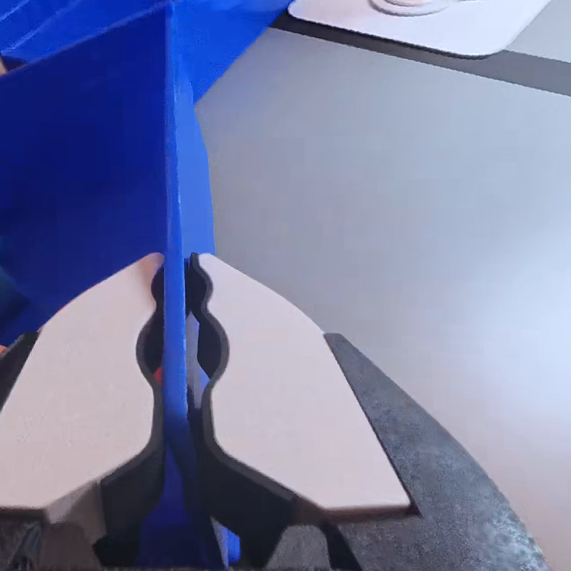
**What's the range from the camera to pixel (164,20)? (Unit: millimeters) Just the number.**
261

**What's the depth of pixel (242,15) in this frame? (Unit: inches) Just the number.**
17.7

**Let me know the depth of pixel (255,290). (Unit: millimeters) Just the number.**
110

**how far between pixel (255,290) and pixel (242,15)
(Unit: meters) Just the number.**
0.431

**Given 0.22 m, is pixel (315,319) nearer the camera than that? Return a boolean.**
false

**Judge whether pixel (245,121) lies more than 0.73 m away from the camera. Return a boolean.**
false

